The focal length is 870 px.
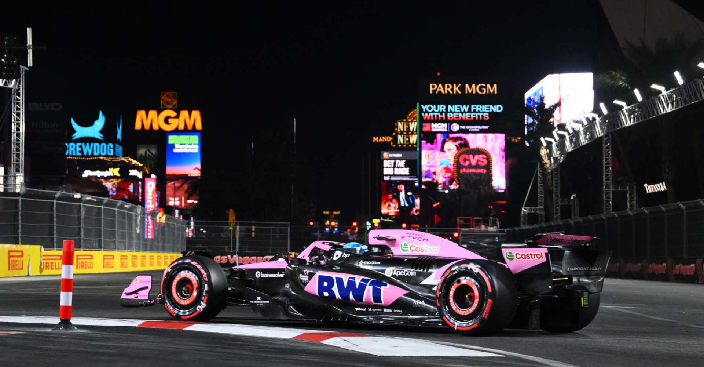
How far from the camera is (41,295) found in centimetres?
1507

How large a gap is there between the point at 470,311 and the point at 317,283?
198 centimetres

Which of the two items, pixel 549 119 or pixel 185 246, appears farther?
pixel 549 119

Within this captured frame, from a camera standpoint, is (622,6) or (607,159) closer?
(607,159)

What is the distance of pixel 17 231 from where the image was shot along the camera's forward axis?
91.1 feet

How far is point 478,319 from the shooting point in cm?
880

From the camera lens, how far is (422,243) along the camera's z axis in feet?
33.2

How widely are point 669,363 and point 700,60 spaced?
41.5m

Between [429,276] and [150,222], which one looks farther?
[150,222]

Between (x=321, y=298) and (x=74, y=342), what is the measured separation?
125 inches

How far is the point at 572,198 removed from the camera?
59.8 meters

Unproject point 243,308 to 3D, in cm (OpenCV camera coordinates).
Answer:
(-171, 196, 1369)

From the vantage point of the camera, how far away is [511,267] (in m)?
9.31

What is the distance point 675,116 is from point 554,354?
41.5 m

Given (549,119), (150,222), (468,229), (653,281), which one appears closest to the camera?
(653,281)

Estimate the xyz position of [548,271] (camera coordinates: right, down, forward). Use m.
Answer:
(2.08, 0.92, 9.18)

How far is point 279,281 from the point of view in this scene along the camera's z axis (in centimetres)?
1030

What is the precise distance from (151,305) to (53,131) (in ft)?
190

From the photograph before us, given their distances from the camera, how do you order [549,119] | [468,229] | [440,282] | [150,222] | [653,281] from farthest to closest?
[549,119]
[468,229]
[150,222]
[653,281]
[440,282]

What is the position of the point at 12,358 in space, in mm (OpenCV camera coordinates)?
(-2510, 1292, 6426)

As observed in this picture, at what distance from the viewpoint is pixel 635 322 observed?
38.0 feet

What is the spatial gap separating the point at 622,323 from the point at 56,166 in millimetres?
59038

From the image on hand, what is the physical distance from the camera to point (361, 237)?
51125mm
